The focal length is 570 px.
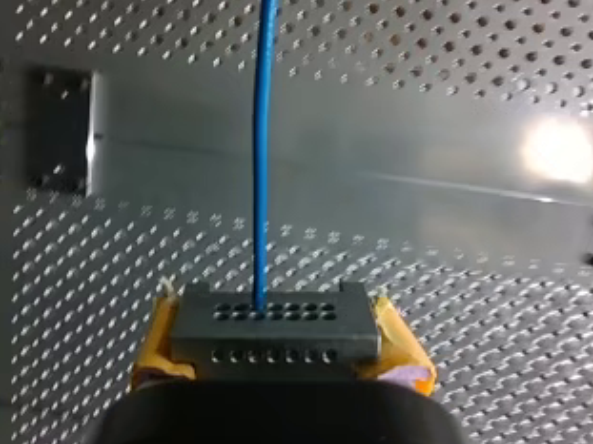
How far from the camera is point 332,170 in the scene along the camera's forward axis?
1.515 feet

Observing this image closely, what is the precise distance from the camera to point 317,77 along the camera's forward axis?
17.65 inches

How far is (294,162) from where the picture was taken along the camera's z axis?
46.2 cm

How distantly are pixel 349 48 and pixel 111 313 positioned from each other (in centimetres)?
30.0

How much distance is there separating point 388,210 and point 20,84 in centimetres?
31.4

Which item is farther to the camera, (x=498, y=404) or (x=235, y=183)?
(x=498, y=404)

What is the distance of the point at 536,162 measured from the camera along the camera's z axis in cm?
45.3

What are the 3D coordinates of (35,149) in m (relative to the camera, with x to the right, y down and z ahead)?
(-0.216, -0.060, 0.468)

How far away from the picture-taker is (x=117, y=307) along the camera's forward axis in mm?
498

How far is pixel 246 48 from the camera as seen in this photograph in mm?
443

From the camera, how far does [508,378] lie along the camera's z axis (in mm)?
495

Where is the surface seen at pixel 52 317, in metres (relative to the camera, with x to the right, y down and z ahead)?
(-0.219, 0.086, 0.504)

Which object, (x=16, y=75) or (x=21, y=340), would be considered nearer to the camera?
(x=16, y=75)

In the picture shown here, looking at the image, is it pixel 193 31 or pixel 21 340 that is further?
pixel 21 340

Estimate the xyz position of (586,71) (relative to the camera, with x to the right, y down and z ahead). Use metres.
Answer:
(0.211, -0.110, 0.436)

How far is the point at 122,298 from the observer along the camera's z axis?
1.628ft

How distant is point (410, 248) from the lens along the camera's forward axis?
0.473 metres

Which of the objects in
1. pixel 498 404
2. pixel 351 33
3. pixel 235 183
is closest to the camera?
pixel 351 33

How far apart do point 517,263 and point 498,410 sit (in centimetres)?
13.2

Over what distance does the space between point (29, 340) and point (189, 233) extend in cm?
18.4

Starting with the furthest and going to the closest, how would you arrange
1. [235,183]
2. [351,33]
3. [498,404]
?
[498,404]
[235,183]
[351,33]

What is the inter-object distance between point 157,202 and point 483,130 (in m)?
0.265

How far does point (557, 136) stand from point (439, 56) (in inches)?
4.26
